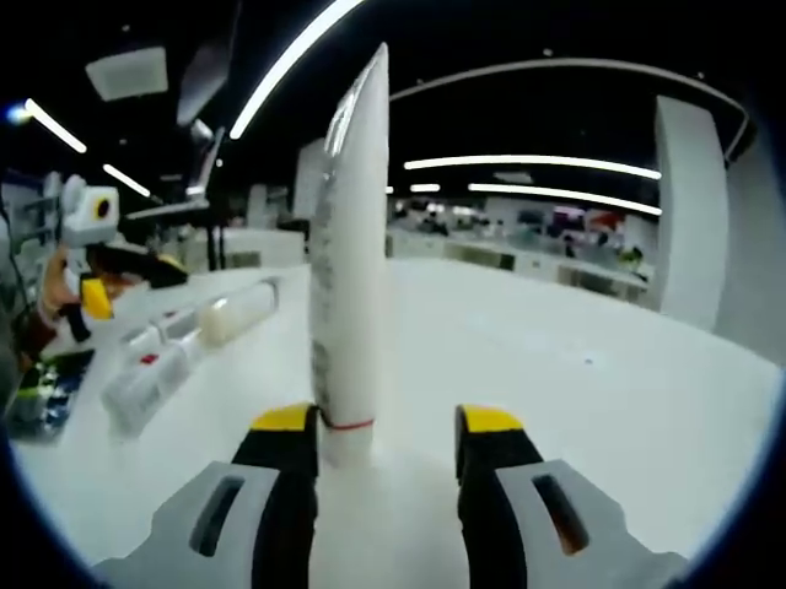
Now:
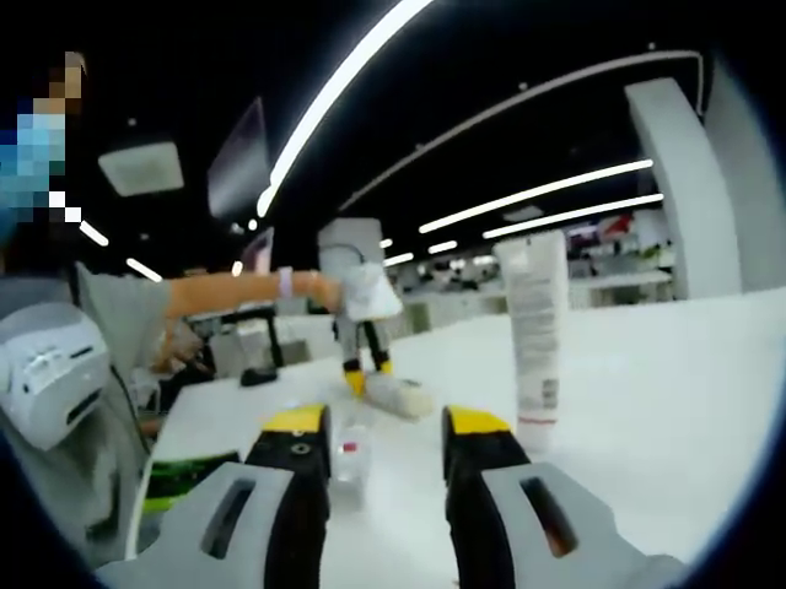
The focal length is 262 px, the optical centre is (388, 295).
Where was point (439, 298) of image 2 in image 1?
[406, 235]
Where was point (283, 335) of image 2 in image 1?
[232, 246]
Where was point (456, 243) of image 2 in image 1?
[439, 187]
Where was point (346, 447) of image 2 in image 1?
[145, 361]
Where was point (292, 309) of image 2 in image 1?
[256, 223]
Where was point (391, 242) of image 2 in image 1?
hidden
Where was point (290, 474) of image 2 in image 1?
on the gripper
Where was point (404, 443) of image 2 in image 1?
[227, 377]
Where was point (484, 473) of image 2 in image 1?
on the gripper
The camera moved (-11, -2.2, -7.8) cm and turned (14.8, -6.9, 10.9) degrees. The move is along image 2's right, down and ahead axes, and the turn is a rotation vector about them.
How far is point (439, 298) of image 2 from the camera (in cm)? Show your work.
In image 1: (406, 235)
Lens distortion: small
With the camera's turn undone = (406, 235) rotated by (-14.8, 6.9, -10.9) degrees = (432, 298)
Shift in x = 432 - 439 = -7 px, too small to triangulate
Depth by eye ≈ 325.2 cm
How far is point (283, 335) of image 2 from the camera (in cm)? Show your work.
In image 1: (232, 246)
Lens distortion: too large to triangulate
Depth by eye ≈ 197.7 cm
